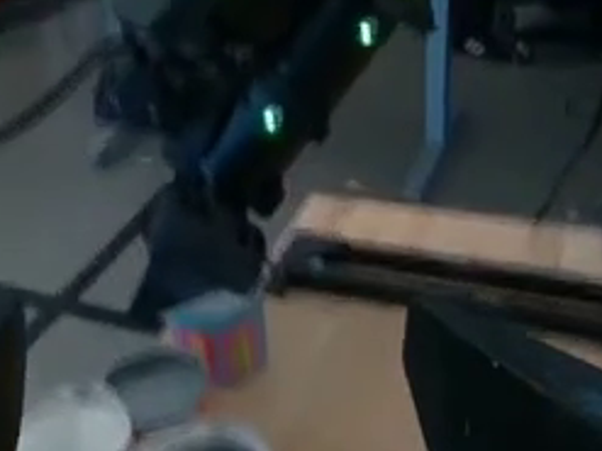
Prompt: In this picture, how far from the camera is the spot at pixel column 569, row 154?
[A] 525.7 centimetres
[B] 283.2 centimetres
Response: [B] 283.2 centimetres

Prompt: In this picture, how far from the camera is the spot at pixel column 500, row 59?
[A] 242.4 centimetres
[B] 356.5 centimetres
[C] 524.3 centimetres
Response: [B] 356.5 centimetres

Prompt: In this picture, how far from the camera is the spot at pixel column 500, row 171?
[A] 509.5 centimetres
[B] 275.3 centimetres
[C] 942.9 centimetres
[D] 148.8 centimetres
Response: [B] 275.3 centimetres

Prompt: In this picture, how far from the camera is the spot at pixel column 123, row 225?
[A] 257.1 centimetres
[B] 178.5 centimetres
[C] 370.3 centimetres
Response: [A] 257.1 centimetres

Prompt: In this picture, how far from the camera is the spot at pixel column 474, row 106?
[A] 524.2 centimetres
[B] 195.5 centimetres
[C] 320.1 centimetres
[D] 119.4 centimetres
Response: [C] 320.1 centimetres

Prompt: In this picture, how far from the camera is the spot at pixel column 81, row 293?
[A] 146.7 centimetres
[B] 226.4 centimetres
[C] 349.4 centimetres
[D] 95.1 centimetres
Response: [B] 226.4 centimetres

